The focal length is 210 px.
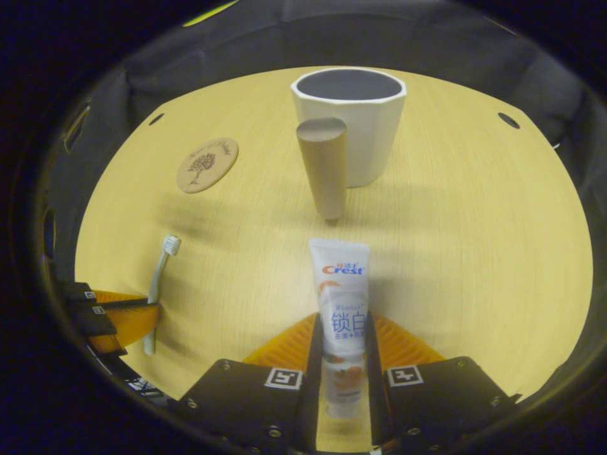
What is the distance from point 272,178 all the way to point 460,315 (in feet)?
0.710

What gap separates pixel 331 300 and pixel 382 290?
0.154 ft

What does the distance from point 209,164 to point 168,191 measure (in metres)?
0.070

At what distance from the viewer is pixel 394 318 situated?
127 mm

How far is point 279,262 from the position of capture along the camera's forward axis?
0.162 meters

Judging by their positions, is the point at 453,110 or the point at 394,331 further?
the point at 453,110

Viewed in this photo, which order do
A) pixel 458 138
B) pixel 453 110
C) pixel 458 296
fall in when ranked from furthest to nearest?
1. pixel 453 110
2. pixel 458 138
3. pixel 458 296

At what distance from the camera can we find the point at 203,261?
0.176m

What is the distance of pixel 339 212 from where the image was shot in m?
0.147

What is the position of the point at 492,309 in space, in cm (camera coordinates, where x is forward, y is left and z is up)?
(10.7, -15.8, -7.6)

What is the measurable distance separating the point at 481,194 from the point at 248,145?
261 millimetres

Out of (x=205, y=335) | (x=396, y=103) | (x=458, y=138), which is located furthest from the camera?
(x=458, y=138)

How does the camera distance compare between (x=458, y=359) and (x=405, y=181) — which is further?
(x=405, y=181)

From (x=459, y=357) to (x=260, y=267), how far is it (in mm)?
152

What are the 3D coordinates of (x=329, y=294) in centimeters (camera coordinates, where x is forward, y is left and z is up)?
(11.6, -1.5, -4.5)

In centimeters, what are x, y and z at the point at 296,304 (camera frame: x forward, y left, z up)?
(14.7, 0.7, -6.5)

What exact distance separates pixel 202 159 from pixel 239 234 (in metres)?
0.133

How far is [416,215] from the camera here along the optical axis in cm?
15.5

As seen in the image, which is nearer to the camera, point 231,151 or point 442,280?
point 442,280

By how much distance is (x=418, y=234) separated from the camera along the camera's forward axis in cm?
14.9

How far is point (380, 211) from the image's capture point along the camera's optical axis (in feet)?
0.533

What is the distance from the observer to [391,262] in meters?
0.144

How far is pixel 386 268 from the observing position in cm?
14.3
